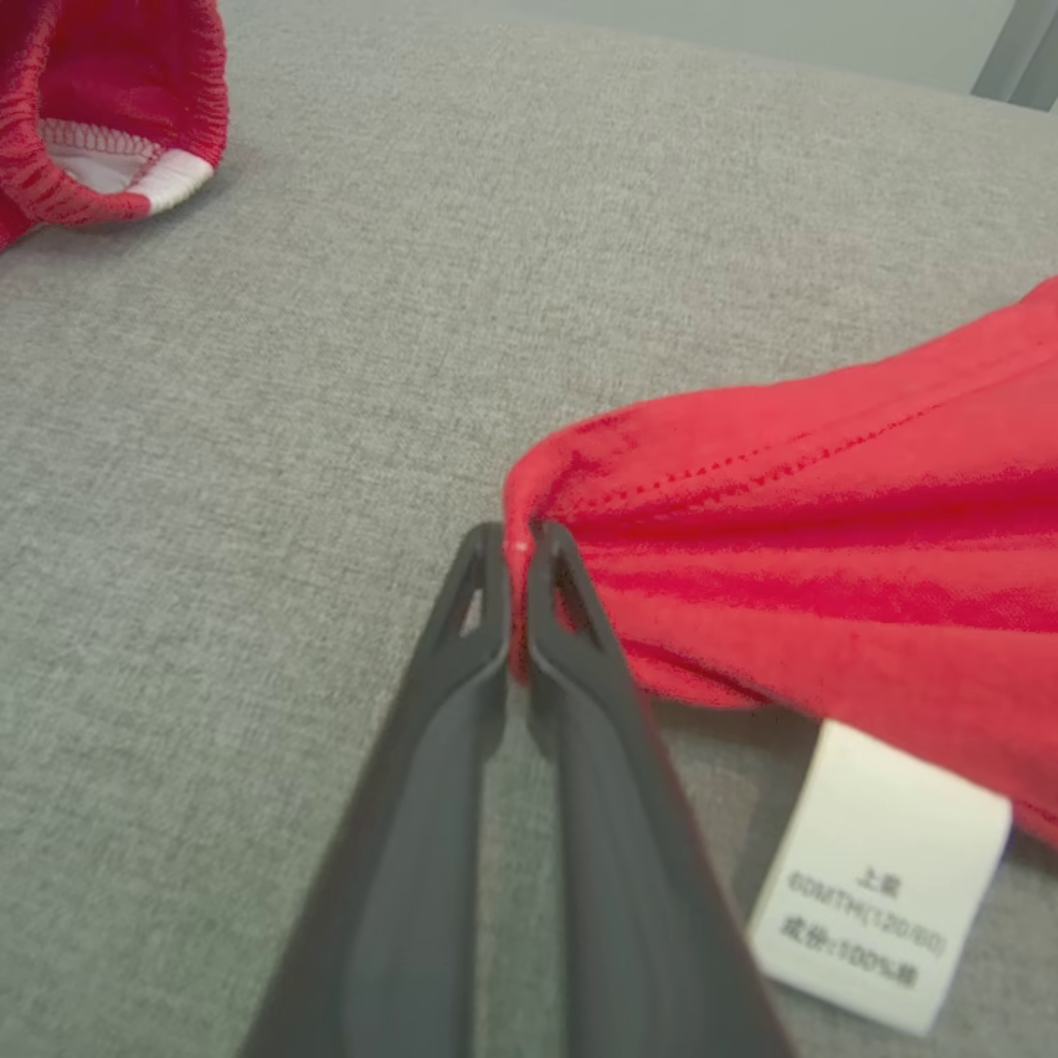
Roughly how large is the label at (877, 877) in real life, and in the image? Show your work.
Real span ~ 3.5 cm
Edges: (830, 999), (923, 761)
Span in the image = sqrt((923 - 830)**2 + (999 - 761)**2) = 256 px
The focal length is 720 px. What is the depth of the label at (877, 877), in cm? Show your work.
Depth = focal length * real span / span in the image = 720 * 3.5 / 256 = 9.8 cm
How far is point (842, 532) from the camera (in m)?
0.130
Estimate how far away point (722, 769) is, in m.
0.112
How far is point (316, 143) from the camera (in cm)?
21.4
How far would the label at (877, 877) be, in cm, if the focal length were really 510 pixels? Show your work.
Depth = focal length * real span / span in the image = 510 * 3.5 / 256 = 7.0 cm
